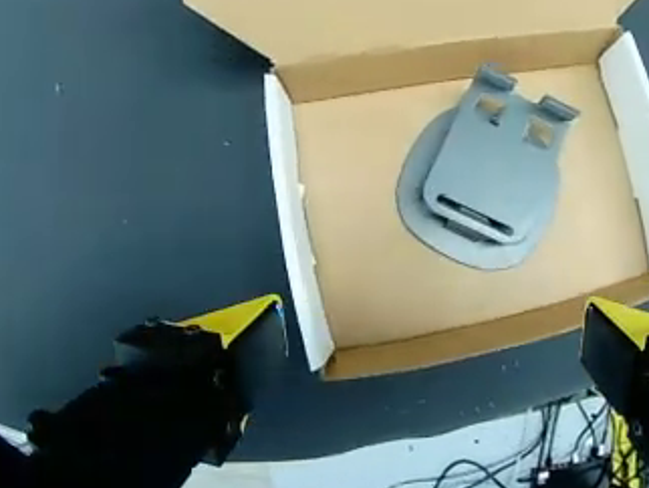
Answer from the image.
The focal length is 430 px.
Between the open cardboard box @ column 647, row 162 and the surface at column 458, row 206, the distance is 4.3 inches.
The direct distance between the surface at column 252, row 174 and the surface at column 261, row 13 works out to 3.5 inches.
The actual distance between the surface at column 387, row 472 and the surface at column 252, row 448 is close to 30.0 inches.
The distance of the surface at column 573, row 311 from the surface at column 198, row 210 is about 8.1 inches.
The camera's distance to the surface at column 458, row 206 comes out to 7.7 inches.
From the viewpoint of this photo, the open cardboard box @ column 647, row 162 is 6.8 inches away.
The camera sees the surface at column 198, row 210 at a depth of 9.3 inches.
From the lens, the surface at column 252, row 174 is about 9.1 inches away.
